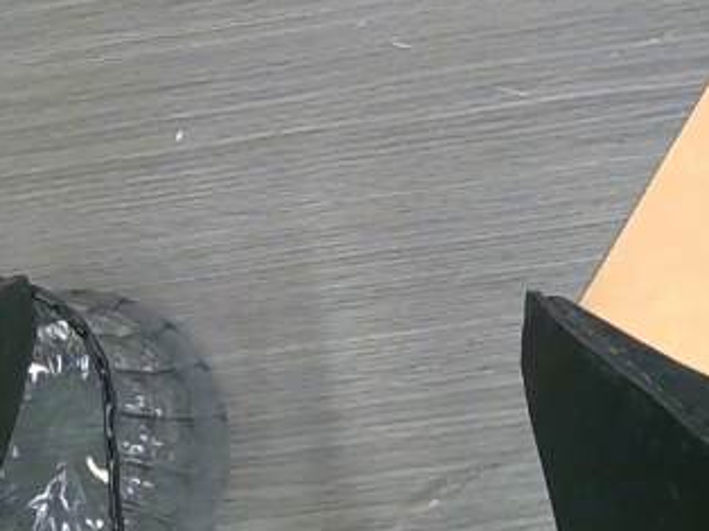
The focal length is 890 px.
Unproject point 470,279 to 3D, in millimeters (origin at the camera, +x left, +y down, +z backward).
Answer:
(-41, 5, -322)

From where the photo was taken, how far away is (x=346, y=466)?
0.303 metres

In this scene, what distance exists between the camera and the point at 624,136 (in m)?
0.338

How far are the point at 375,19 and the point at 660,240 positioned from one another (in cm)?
13.9

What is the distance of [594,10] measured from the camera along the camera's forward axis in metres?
0.355

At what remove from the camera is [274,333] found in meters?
0.317

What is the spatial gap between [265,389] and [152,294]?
5.5 centimetres

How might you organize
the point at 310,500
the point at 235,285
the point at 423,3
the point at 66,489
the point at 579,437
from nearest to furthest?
the point at 579,437 < the point at 66,489 < the point at 310,500 < the point at 235,285 < the point at 423,3

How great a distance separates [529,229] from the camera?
328mm

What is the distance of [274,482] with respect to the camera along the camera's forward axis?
302 millimetres

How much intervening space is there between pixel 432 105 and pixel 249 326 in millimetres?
111

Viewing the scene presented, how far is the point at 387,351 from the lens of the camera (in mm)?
315

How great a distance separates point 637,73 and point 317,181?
0.131m

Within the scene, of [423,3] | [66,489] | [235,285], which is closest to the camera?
[66,489]

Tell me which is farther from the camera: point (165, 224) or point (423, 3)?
point (423, 3)

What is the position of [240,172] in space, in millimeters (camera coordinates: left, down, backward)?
(44, -36, -336)

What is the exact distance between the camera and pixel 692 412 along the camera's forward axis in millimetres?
97

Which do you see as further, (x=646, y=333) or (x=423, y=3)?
(x=423, y=3)

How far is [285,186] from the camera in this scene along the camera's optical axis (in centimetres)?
33.4

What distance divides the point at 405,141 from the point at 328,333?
3.16 inches

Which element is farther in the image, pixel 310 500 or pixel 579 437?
pixel 310 500

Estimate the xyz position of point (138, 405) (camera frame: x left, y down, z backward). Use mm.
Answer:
(59, 38, -240)

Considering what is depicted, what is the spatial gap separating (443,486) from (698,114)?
169mm
